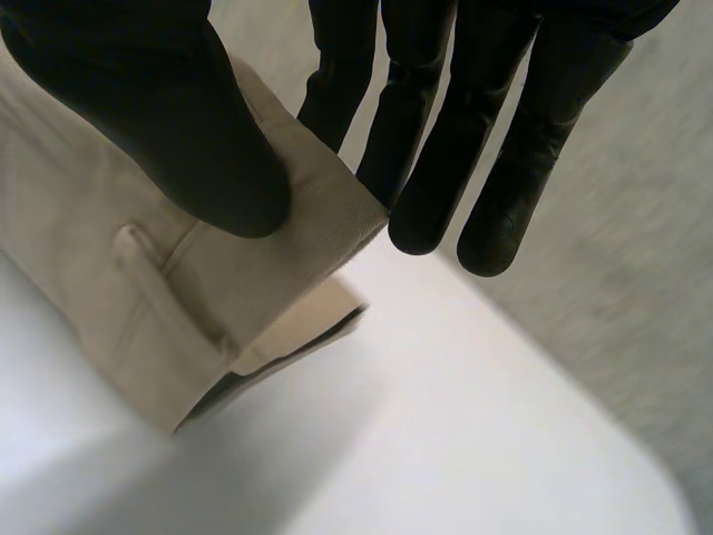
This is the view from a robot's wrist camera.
How far does pixel (22, 324) sit from pixel (676, 84)?
[A] 51.3 centimetres
[B] 76.0 centimetres
[B] 76.0 centimetres
So how far is pixel (680, 392) from pixel (28, 436)?
[A] 115.0 centimetres
[B] 75.6 centimetres
[B] 75.6 centimetres
What's farther from the viewpoint: pixel (22, 324) or pixel (676, 84)?
[A] pixel (676, 84)
[B] pixel (22, 324)
[A] pixel (676, 84)
Camera-to-pixel (28, 436) range?
[A] 43.3 centimetres
[B] 30.0 centimetres
[B] 30.0 centimetres
